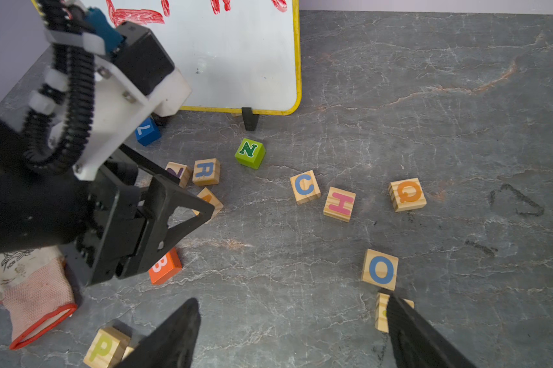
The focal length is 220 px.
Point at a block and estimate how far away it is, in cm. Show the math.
Position in the image: (407, 199)
Edges: (404, 180), (410, 209)
Apparent size = √((410 - 404)² + (209 - 180)²) = 30 px
Actual size ≈ 3.1 cm
Depth = focal length · actual size / apparent size = 220 · 3.1 / 30 = 22.7 cm
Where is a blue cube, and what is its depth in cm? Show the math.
Position in the image: (147, 132)
Edges: (136, 138), (156, 126)
Apparent size = √((156 - 136)² + (138 - 126)²) = 23 px
Actual size ≈ 3.4 cm
Depth = focal length · actual size / apparent size = 220 · 3.4 / 23 = 32.5 cm
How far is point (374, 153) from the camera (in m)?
0.276
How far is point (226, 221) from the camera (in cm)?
26.9
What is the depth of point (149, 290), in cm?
25.0
